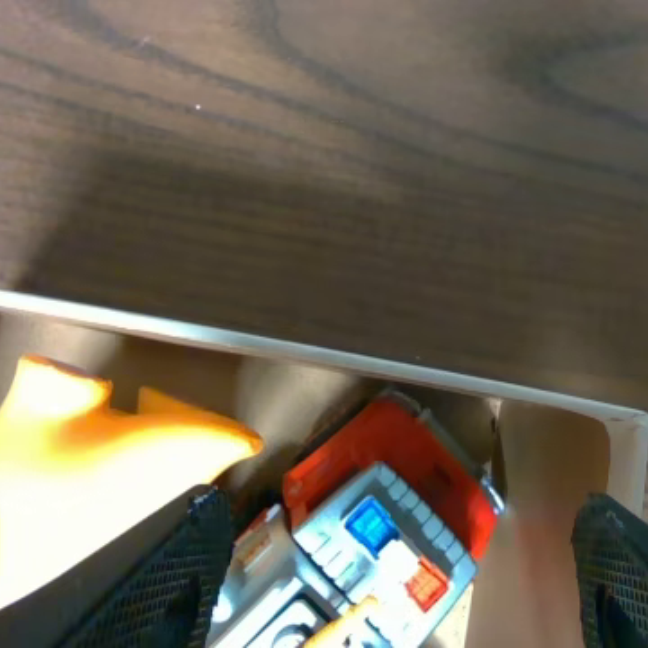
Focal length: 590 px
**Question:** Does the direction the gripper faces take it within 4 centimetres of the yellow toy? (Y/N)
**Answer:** N

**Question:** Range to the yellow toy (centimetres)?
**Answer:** 14.9

